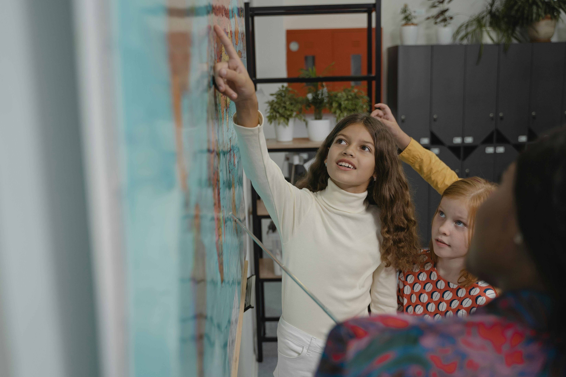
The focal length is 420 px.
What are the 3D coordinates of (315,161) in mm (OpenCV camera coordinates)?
(109, -92, 1446)

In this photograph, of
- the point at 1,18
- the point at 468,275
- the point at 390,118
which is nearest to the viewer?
the point at 1,18

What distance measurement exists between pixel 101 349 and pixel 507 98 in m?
4.05

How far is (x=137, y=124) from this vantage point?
286mm

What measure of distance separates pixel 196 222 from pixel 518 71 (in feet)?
12.8

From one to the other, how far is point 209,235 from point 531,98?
12.8 feet

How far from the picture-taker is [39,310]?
0.87ft

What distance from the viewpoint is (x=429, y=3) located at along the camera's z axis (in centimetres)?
382

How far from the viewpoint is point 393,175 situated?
1264 millimetres

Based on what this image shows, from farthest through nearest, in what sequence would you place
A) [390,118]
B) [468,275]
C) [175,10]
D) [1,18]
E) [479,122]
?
[479,122]
[390,118]
[468,275]
[175,10]
[1,18]

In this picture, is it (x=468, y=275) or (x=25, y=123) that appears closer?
(x=25, y=123)

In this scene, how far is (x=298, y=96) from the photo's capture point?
7.56 ft

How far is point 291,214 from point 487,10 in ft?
11.3

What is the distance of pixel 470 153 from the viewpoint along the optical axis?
12.2 feet

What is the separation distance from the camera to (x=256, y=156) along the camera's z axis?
0.96 meters

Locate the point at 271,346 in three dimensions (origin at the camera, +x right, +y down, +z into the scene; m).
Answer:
(-0.08, 1.05, 2.82)

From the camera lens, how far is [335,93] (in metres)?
2.07

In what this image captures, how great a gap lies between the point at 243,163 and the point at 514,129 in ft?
11.4

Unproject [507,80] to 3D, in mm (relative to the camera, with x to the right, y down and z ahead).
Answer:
(1918, -920, 3629)

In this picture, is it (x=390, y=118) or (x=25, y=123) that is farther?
(x=390, y=118)

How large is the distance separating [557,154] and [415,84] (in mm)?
3453

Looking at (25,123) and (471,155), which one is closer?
(25,123)

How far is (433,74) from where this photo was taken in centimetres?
357
